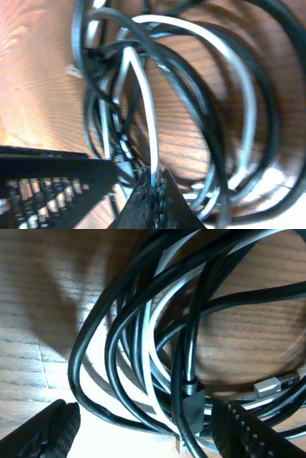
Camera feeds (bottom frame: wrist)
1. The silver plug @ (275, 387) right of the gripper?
yep
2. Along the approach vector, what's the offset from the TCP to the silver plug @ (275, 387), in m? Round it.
0.04 m
